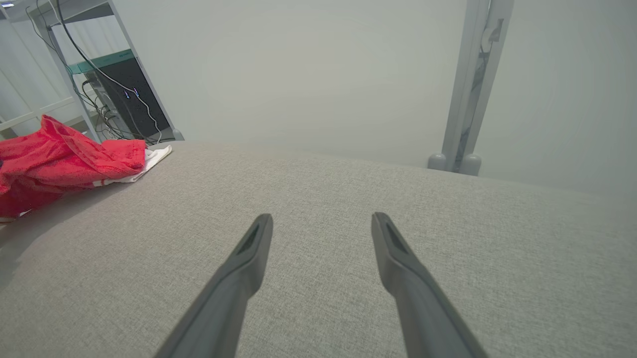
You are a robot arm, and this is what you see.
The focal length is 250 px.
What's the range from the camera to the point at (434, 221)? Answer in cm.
24.0
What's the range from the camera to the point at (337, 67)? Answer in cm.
56.5
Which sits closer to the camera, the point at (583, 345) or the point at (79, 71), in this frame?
point at (583, 345)
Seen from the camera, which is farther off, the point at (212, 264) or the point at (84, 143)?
point at (84, 143)
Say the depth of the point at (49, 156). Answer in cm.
32.9
